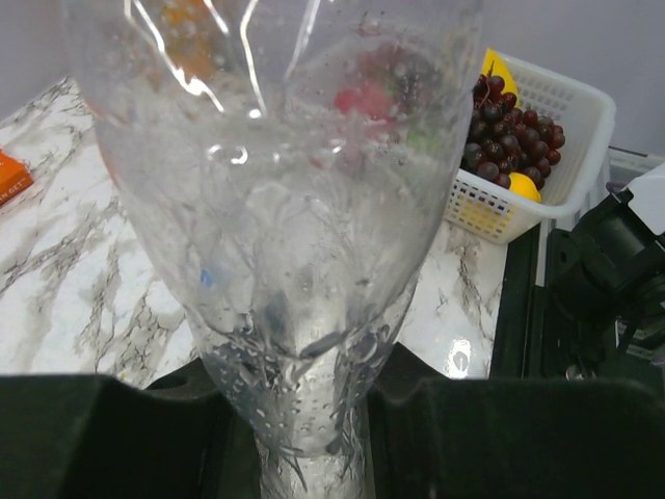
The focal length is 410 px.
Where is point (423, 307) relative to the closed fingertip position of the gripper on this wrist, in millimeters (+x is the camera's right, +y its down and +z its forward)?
(100, 37, 283)

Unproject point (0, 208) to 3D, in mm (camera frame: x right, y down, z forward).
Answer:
(-400, -55, 480)

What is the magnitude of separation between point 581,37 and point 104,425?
656mm

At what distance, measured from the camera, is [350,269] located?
5.2cm

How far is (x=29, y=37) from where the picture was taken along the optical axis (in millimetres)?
577

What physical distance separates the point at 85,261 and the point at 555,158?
567 mm

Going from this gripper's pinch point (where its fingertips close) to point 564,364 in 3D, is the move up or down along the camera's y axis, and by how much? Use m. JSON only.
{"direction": "down", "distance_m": 0.089}

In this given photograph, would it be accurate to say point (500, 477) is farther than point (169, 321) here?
No

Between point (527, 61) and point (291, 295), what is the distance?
63.3 cm

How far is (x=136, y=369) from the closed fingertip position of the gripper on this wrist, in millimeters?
305

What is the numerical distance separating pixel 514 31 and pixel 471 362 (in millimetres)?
435

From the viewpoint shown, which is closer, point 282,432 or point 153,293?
point 282,432

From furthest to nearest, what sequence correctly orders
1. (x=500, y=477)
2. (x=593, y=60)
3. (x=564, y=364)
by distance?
1. (x=593, y=60)
2. (x=564, y=364)
3. (x=500, y=477)

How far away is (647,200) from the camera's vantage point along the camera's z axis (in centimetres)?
30.9

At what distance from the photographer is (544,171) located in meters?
0.496

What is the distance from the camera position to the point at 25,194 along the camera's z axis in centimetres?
49.4

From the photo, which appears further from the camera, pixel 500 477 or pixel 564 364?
pixel 564 364

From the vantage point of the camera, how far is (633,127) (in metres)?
0.580

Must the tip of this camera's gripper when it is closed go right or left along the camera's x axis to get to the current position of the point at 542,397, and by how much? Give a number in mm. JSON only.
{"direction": "right", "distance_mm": 23}

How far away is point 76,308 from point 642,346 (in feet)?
1.911

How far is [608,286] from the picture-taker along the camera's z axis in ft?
1.120

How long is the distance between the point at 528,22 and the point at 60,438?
64.2 cm

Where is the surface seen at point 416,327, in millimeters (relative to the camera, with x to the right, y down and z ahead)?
(83, 75, 418)

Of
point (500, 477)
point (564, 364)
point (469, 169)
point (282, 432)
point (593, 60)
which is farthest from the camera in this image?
point (593, 60)

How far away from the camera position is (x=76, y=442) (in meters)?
0.033

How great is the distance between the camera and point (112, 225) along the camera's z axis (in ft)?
1.556

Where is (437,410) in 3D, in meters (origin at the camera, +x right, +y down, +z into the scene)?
(0.008, 0.013, 0.033)
